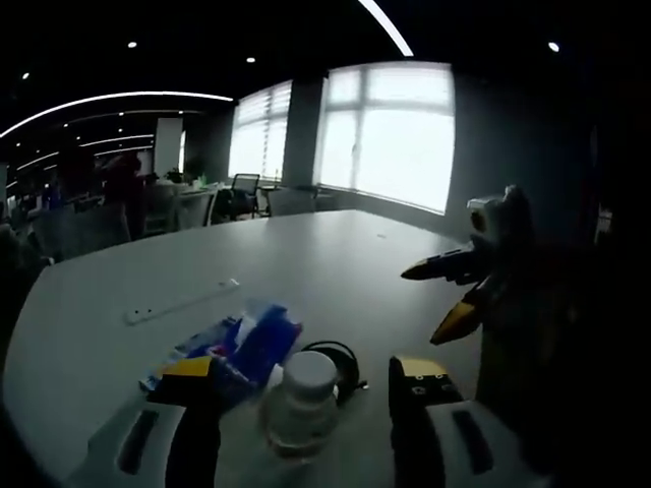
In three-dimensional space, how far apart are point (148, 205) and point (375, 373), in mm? Just about 2358 millimeters.
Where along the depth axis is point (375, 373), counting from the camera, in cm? Approximately 30.8 centimeters.
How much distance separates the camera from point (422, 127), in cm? Somewhere near 171.6 centimeters.
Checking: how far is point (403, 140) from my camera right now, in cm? I'd estimate 192.3 centimeters.
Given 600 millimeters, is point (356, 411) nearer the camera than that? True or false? true
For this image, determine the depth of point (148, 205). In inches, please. It's about 64.5 inches away.
